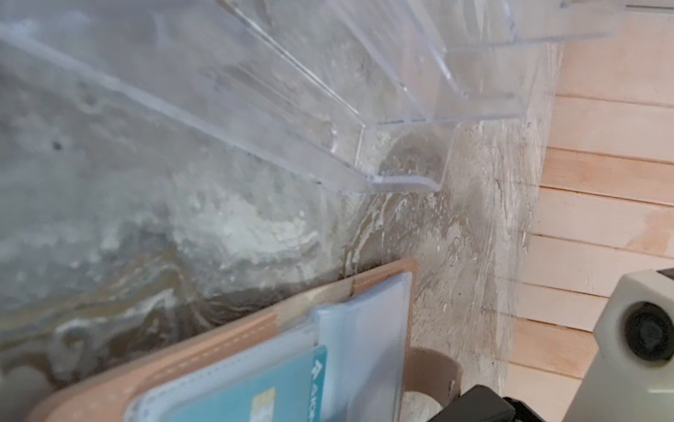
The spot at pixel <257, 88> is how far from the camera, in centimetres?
12.0
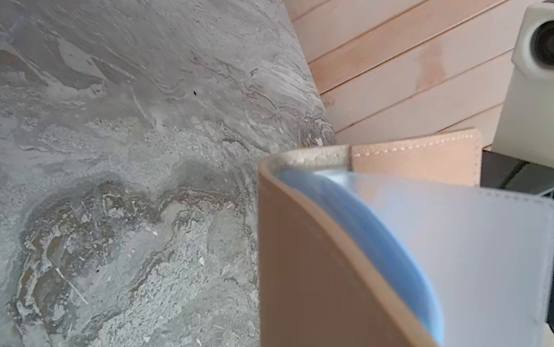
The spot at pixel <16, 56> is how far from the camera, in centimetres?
31.8
